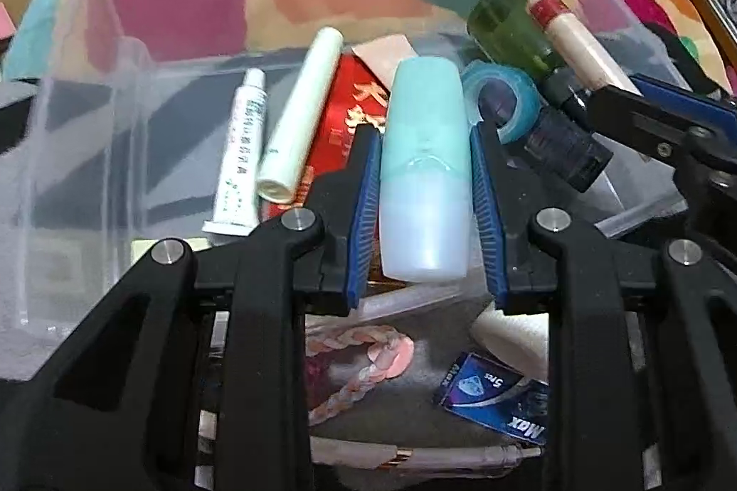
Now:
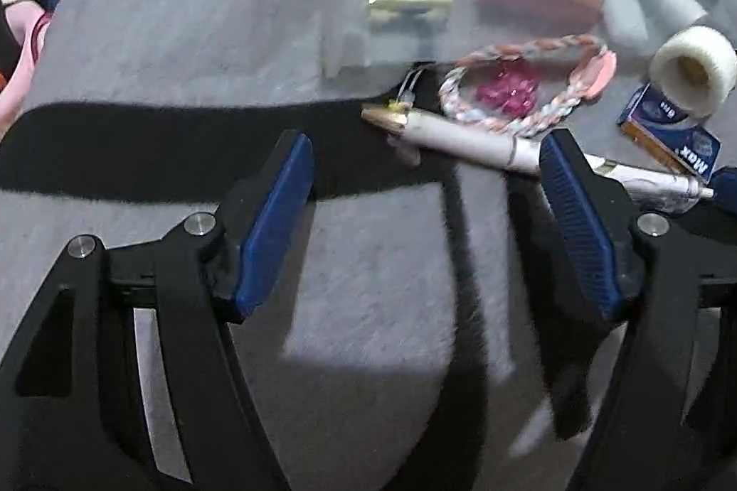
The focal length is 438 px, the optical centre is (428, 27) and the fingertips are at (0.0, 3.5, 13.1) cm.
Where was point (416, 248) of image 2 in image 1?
out of view
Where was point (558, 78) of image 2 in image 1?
[353, 360]
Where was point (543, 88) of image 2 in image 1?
[336, 369]
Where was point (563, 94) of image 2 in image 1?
[352, 381]
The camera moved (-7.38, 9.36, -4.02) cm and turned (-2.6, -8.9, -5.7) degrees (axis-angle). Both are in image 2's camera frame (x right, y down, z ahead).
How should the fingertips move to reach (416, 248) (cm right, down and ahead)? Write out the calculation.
Match in image 1: out of view, so can't triangulate
Depth ≈ 12.5 cm
Right of the camera ≈ -0.4 cm
Down from the camera ≈ 7.0 cm
From the fingertips = (right, down, depth) − fingertips = (-0.4, 7.0, 12.5) − (0.0, 3.5, 13.1) = (-0.4, 3.5, -0.6) cm
Is that point where the fingertips would close? no
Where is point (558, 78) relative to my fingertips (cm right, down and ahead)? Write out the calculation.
Match in image 1: (353, 360)
Lens distortion: too large to triangulate
Depth ≈ 18.1 cm
Right of the camera ≈ 5.6 cm
Down from the camera ≈ 2.2 cm
From the fingertips = (right, down, depth) − fingertips = (5.6, 2.2, 18.1) − (0.0, 3.5, 13.1) = (5.6, -1.3, 5.0) cm
Is that point where the fingertips would close? no
